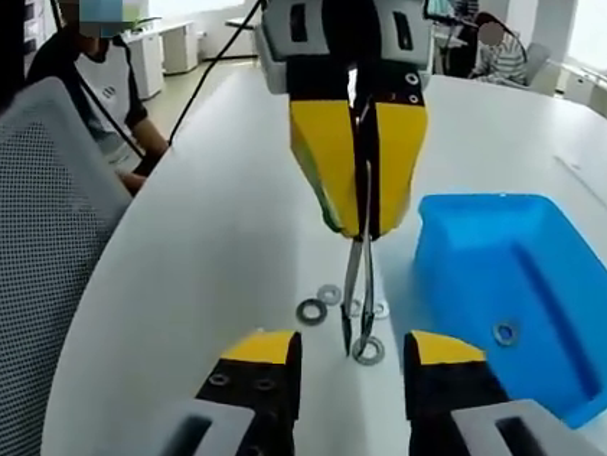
Q: I need the actual distance from the washer seen at <368, 349> to the surface at <332, 312>, not the on-screen one.
A: approximately 34 mm
Q: How much distance lies between the surface at <518, 72> and the surface at <447, 69>, point to point?
A: approximately 584 mm
Q: The surface at <231, 2> vs the surface at <447, 69>: how much deeper into the scene is the first?
A: approximately 1393 mm
Q: What's the z-distance of the washer seen at <368, 349> from the camera?
A: approximately 167 mm
Q: Of the surface at <542, 329> and the surface at <255, 445>, which is a longer way from the camera?
A: the surface at <542, 329>
Q: How far do you reckon the surface at <534, 39> is from the surface at <231, 2>?
A: approximately 4171 mm
Q: Find the distance between the surface at <518, 72> and the camera.
A: approximately 1535 mm
